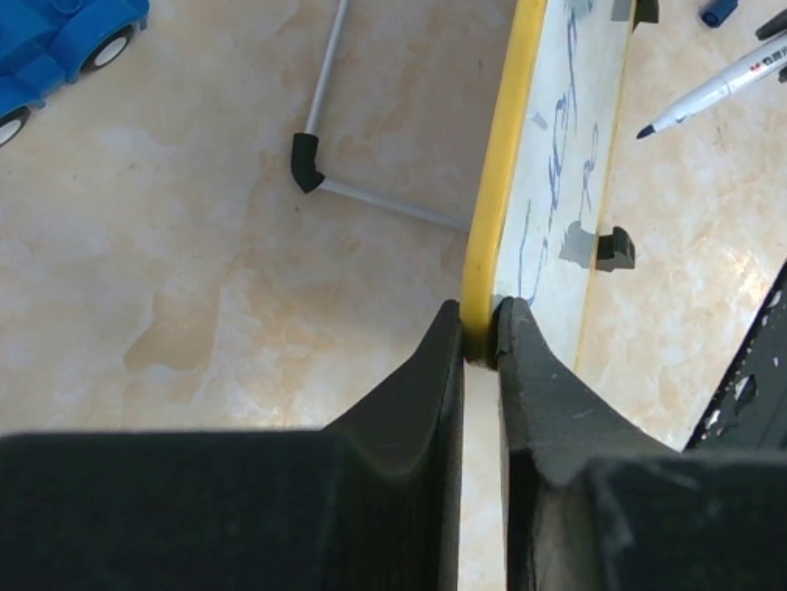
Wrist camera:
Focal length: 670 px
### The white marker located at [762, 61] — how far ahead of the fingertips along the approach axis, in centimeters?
Around 11.6 cm to go.

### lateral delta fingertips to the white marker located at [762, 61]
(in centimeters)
Just about 9.8 cm right.

